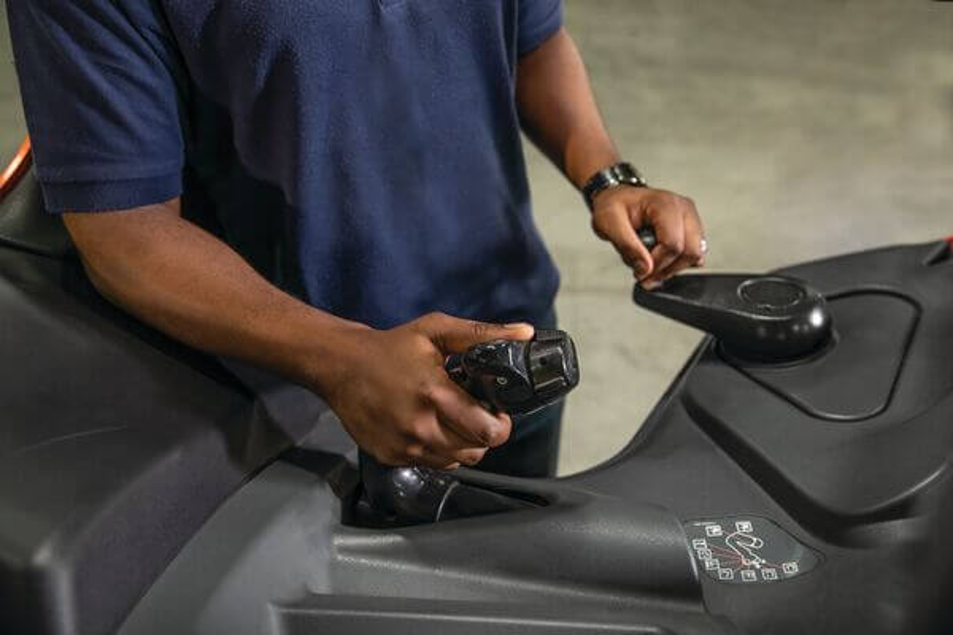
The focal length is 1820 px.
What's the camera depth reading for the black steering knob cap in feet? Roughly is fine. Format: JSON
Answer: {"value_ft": 6}
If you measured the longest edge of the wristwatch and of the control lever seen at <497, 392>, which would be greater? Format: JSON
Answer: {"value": "control lever"}
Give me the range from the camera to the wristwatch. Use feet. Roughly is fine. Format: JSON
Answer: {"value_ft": 6}
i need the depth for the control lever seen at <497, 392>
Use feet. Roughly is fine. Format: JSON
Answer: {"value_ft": 5}
